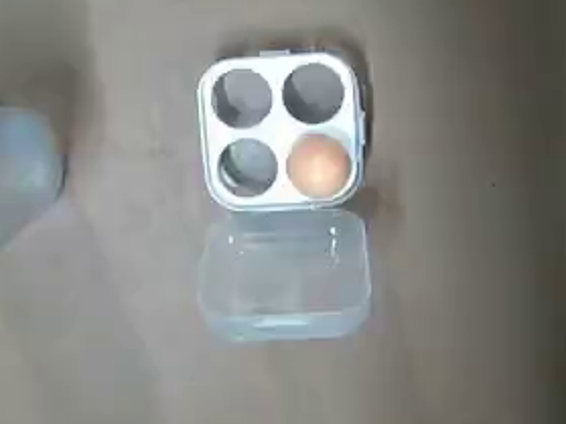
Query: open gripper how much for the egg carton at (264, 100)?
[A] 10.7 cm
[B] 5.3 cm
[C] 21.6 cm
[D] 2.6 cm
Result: A
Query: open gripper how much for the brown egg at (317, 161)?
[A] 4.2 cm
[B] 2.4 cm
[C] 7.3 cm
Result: A
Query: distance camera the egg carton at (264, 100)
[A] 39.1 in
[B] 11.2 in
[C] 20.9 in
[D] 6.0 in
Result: C
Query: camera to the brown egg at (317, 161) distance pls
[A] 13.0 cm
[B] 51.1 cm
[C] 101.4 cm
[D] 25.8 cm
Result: B
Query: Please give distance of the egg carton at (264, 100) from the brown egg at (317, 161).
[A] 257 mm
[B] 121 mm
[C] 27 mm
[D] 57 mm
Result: D
